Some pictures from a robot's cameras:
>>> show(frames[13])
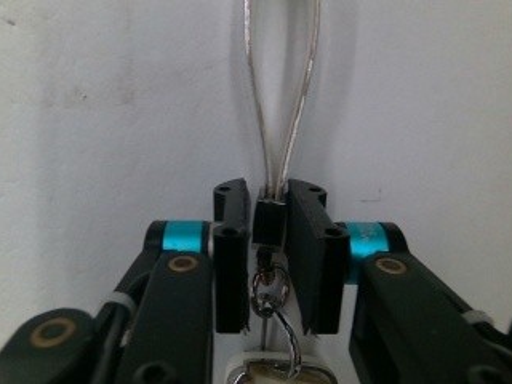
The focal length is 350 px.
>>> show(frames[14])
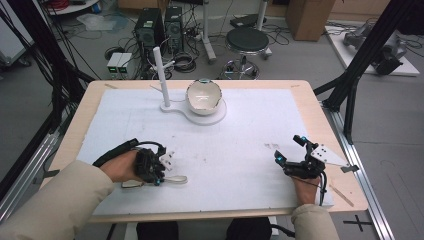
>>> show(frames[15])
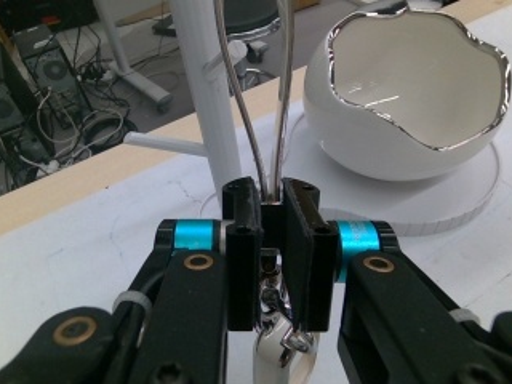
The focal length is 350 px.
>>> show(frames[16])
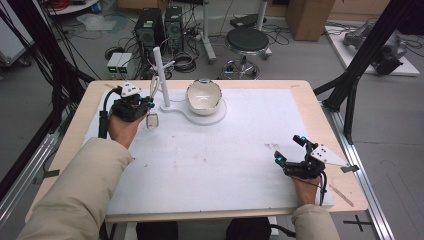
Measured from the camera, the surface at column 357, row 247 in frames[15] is eight centimetres away.
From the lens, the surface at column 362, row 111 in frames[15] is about twenty-one centimetres away.
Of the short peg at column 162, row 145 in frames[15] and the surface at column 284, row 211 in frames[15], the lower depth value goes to the surface at column 284, row 211 in frames[15].
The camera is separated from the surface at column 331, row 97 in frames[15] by twenty-two centimetres.
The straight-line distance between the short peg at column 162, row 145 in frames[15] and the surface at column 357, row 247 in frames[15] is fourteen centimetres.
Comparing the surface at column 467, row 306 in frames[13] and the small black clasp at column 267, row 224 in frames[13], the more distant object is the small black clasp at column 267, row 224 in frames[13].
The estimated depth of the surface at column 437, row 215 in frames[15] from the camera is twenty-six centimetres.
